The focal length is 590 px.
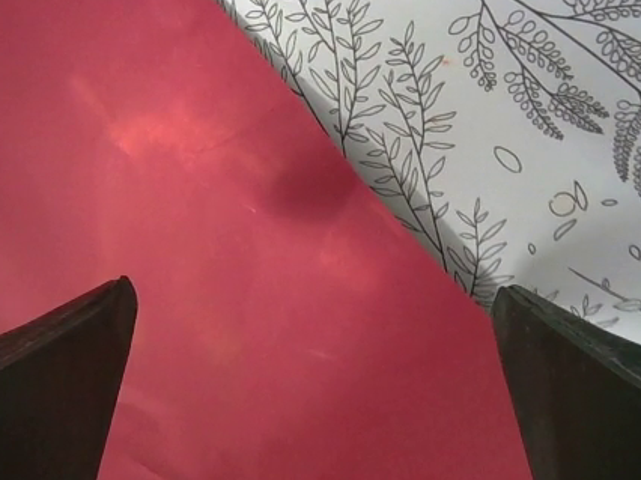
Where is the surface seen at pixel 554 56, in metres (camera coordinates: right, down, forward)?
(0.049, -0.038, 0.122)

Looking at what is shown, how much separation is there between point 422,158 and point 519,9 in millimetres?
40

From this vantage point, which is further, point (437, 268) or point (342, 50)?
point (437, 268)

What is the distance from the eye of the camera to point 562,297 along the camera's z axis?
0.15 m

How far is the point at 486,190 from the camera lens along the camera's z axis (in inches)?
5.57

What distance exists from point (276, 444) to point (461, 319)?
0.10 meters

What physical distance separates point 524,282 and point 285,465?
12.2cm

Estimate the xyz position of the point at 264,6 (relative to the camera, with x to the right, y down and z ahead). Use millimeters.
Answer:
(-13, -55, 139)

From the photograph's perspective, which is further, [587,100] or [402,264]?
[402,264]

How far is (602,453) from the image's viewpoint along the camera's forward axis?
9.4 cm

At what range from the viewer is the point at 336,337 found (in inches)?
7.20

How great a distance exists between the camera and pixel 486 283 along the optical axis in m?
0.15

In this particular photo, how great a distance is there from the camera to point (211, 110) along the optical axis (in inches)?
6.23

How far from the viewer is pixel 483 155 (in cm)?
13.8

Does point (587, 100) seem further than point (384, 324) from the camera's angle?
No

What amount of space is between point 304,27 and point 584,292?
9.4 centimetres

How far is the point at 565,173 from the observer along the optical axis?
0.13m

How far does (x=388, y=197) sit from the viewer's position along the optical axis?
0.500 ft

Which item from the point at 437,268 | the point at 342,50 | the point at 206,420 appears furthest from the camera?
the point at 206,420

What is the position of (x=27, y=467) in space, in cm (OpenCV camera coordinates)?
(-4.8, 3.7, 9.7)

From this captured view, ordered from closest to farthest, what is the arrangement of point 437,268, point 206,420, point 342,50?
1. point 342,50
2. point 437,268
3. point 206,420

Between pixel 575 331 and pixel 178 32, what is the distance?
0.12 meters

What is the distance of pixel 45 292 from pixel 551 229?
0.18 meters
